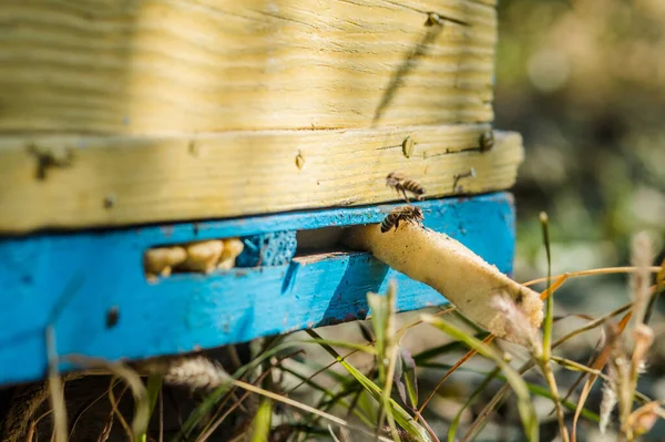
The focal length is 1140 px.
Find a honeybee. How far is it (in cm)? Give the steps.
Position in the image: (401, 217)
Opposite edges: (381, 224), (421, 209)
Apparent size = √((421 - 381)² + (224 - 209)²) = 43 px
Actual size ≈ 1.3 cm
Depth = focal length × actual size / apparent size = 1140 × 1.3 / 43 = 34.5 cm
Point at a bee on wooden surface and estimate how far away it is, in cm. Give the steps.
Position in the image: (405, 185)
Opposite edges: (386, 176), (423, 194)
Apparent size = √((423 - 386)² + (194 - 176)²) = 41 px
Actual size ≈ 1.2 cm
Depth = focal length × actual size / apparent size = 1140 × 1.2 / 41 = 33.4 cm
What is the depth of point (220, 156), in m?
0.300
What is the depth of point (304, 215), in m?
0.322
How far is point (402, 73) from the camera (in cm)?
34.8
